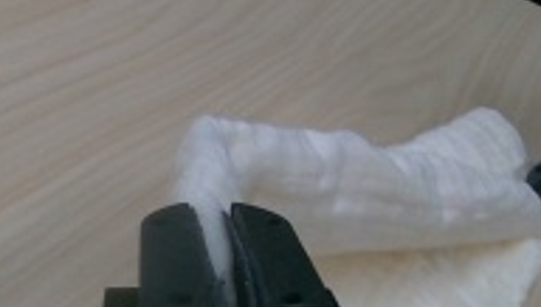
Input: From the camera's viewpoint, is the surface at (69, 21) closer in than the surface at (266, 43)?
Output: yep
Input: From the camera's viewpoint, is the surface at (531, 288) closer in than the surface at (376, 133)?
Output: yep
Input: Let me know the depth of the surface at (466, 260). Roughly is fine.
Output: 10 inches
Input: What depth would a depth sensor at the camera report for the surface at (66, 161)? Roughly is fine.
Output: 9 inches
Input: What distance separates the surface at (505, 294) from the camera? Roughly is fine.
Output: 10 inches
